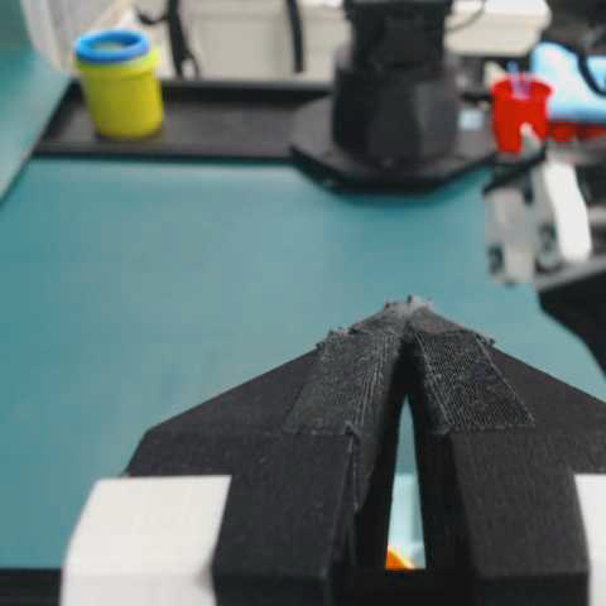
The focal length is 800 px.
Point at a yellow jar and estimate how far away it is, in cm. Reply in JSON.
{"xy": [116, 82], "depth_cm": 65.5}
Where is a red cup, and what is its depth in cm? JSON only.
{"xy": [520, 111], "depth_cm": 72.1}
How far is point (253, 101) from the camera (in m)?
0.772
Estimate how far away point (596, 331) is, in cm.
25.2
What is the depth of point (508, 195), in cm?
25.6
